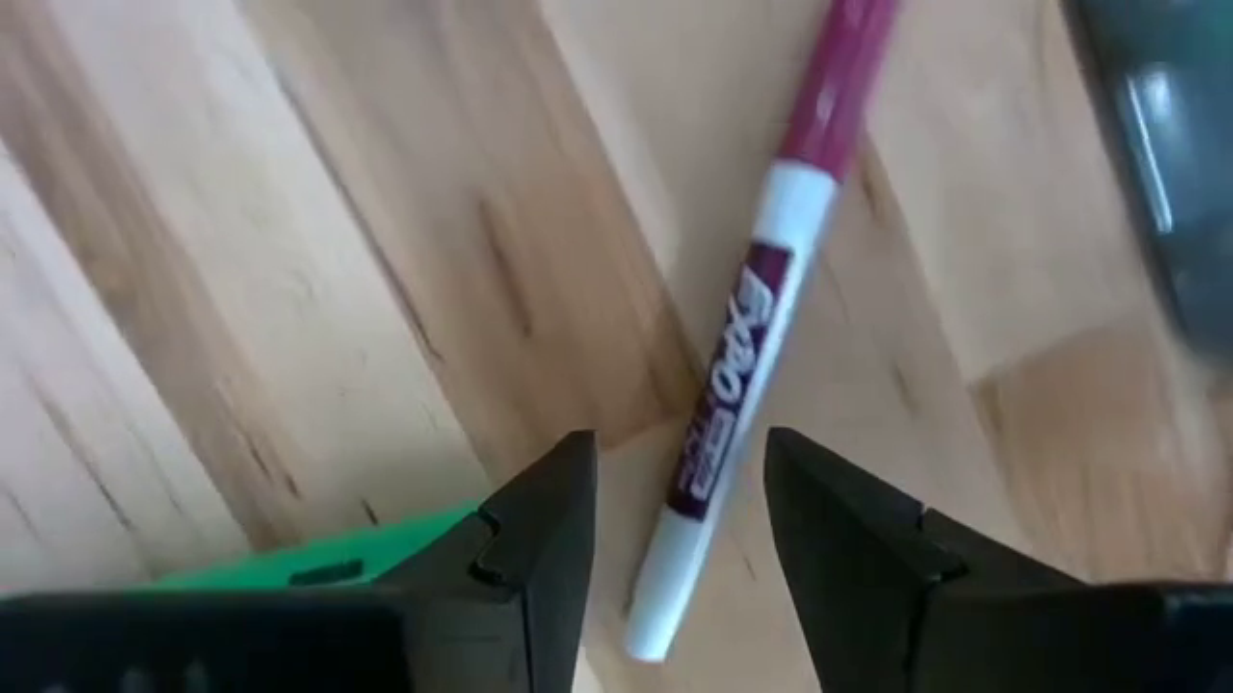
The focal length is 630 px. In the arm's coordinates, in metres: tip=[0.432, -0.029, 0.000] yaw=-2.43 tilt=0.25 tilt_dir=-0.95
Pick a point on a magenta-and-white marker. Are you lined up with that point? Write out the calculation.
Magenta-and-white marker: pixel (823, 131)
Going straight down, the gripper lands at: (686, 450)
Offset right in the picture ≈ 0.022 m
Offset up in the picture ≈ 0.055 m
Picture right, in the arm's axes = (cos(yaw), sin(yaw)) = (cos(-2.43), sin(-2.43)) = (-0.757, -0.653)
Picture up, in the arm's axes = (-sin(yaw), cos(yaw)) = (0.653, -0.757)
Move = offset right * picture right + offset up * picture up = 0.022 * (-0.757, -0.653) + 0.055 * (0.653, -0.757) = (0.019, -0.056) m
New position = tip + move = (0.432, -0.029) + (0.019, -0.056) = (0.451, -0.085) m
Length of the move = sqrt(0.019^2 + (-0.056)^2) = 0.059 m
Lined up (within 0.02 m)? 0.059 >= 0.02, so no
